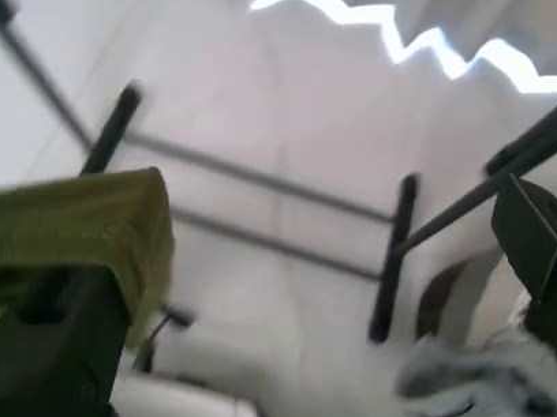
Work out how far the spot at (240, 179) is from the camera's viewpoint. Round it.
105 centimeters

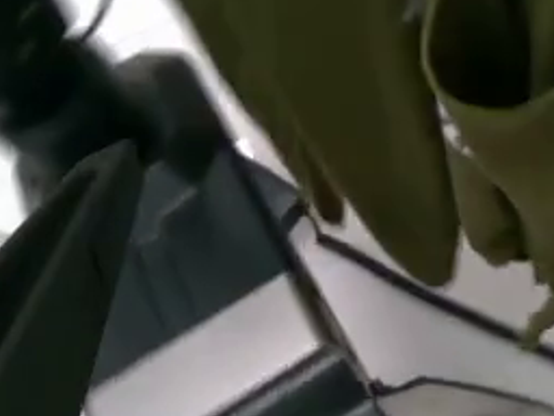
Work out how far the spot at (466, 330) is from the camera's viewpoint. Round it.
107 centimeters

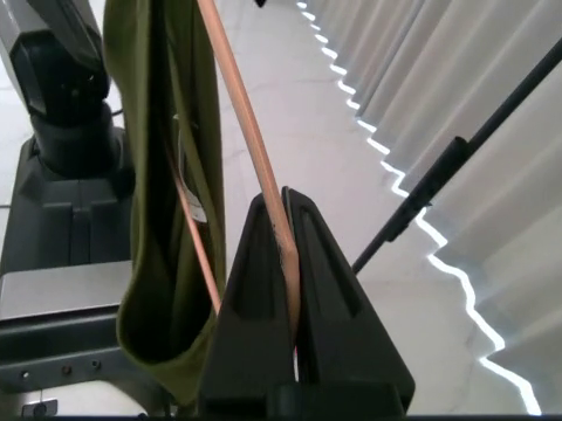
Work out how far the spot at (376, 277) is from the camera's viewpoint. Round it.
144 centimeters

